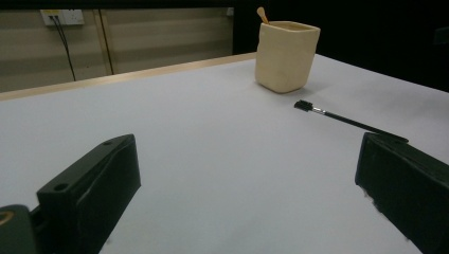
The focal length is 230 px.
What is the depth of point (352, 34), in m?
0.857
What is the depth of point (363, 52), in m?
0.834
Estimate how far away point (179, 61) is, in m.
1.738
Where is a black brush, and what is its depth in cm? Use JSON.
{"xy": [303, 105], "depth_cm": 38.0}
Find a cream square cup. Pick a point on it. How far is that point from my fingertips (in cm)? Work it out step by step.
Where the fingertips would meet: pixel (244, 142), depth ≈ 11.4 cm
Cream square cup: pixel (287, 38), depth ≈ 36.5 cm
Ahead = object depth − fingertip depth = 36.5 − 11.4 = 25.1 cm
Right of the fingertips ≈ 9.0 cm
Down from the fingertips ≈ -14.9 cm
Distance = √(ahead² + right² + down²) = √(25.1² + 9.0² + (-14.9)²) = 30.5 cm
